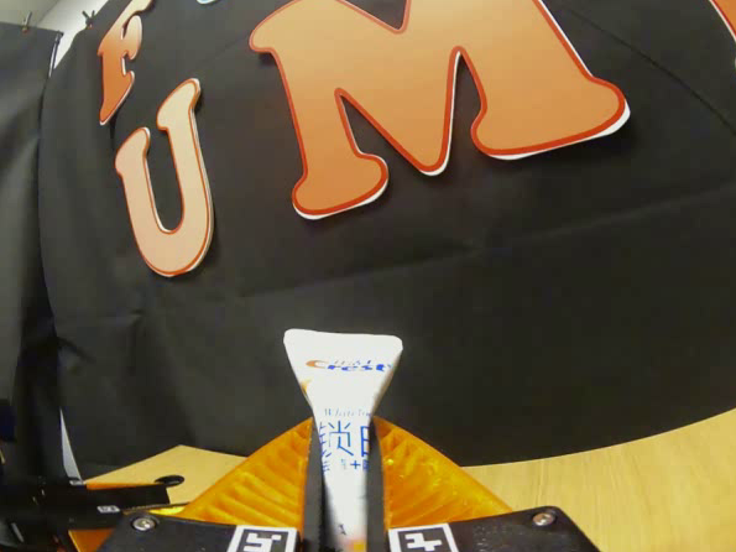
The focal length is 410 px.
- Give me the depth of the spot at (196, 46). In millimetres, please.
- 474 millimetres
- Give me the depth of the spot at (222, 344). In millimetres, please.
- 538 millimetres
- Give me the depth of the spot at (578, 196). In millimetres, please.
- 301 millimetres
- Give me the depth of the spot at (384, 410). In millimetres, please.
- 440 millimetres
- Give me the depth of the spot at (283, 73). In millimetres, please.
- 399 millimetres
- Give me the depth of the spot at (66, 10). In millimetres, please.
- 715 millimetres
